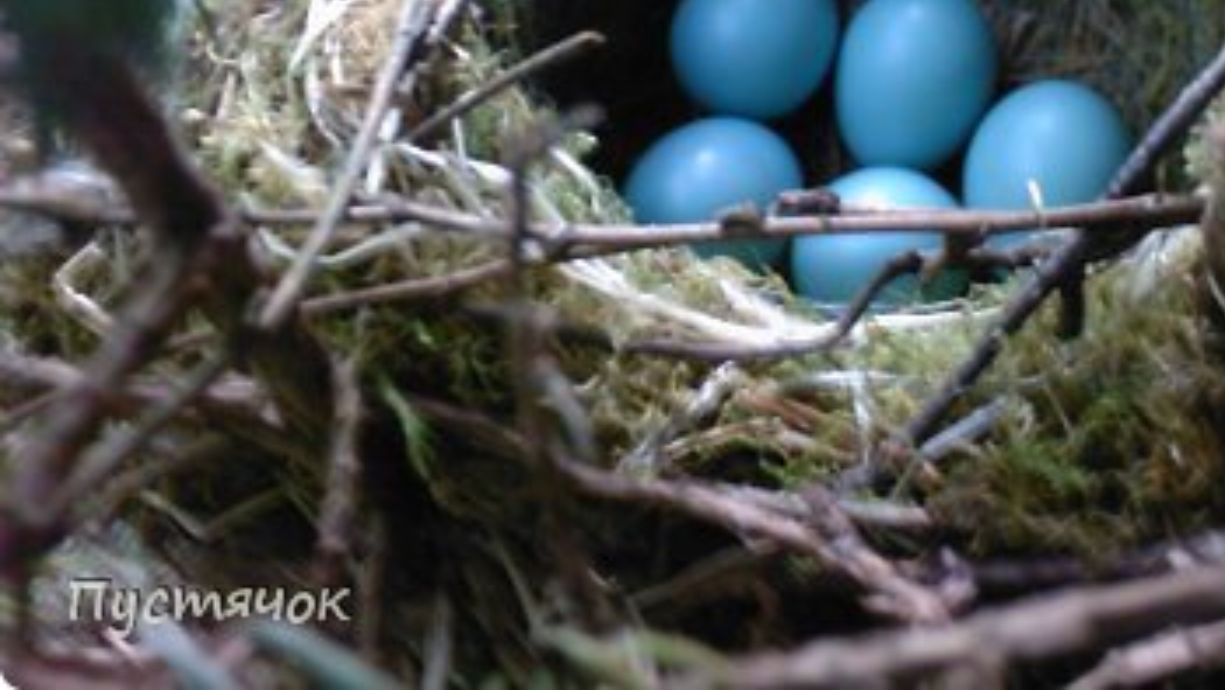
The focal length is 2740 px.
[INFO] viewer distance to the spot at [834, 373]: 28.2 centimetres
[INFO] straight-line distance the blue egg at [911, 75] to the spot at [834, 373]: 10.1 centimetres
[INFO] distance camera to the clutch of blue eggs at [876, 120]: 38.2 centimetres
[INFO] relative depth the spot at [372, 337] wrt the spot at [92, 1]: 8.8 centimetres
